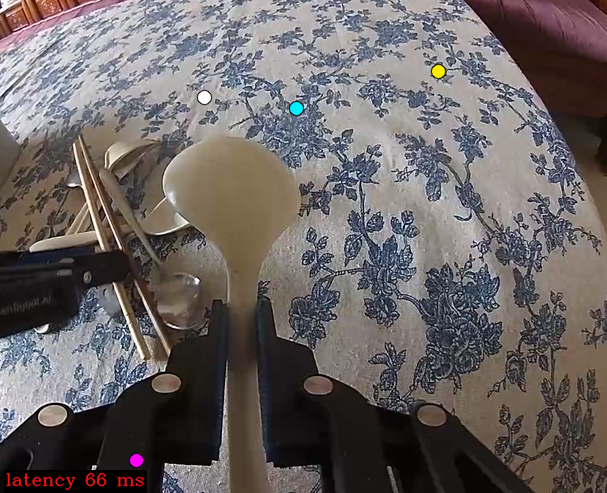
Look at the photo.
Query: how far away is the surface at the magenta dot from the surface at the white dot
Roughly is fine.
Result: 31 cm.
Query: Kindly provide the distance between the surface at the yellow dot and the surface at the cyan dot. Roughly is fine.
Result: 14 cm.
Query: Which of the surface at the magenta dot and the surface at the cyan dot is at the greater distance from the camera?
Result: The surface at the cyan dot.
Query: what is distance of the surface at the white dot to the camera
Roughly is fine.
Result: 30 cm.
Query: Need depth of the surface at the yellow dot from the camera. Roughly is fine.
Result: 29 cm.
